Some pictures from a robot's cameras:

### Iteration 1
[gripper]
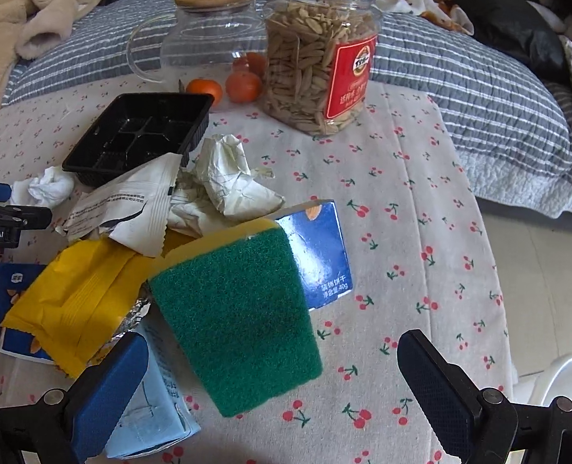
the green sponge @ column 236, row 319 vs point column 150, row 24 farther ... point column 150, row 24
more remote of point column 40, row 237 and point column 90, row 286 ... point column 40, row 237
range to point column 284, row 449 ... 130 millimeters

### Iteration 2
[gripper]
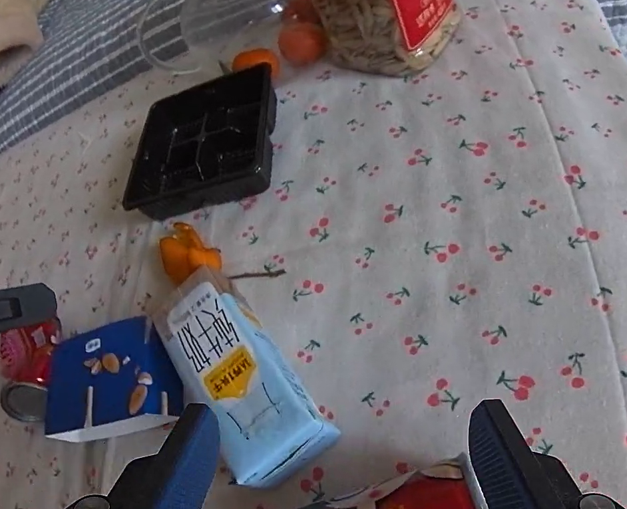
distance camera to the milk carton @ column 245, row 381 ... 219 millimeters
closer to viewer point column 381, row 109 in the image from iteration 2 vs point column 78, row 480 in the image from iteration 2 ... point column 78, row 480 in the image from iteration 2
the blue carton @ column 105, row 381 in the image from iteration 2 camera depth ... 273 millimeters
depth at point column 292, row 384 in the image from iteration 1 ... 132 millimeters
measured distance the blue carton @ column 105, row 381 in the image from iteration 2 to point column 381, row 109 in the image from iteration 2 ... 256 millimeters
